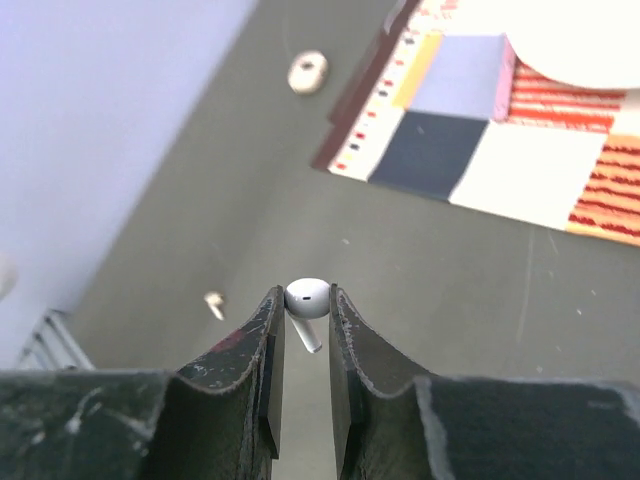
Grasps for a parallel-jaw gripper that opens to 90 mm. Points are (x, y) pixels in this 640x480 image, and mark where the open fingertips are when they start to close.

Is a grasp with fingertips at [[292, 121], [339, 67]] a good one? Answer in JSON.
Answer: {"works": false, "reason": "slips"}

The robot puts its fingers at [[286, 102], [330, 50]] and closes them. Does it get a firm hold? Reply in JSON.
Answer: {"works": true}

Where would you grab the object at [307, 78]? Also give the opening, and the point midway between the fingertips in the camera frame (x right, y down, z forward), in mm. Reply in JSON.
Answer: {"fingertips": [[289, 97], [334, 58]], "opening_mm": 75, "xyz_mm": [-10, -213, 505]}

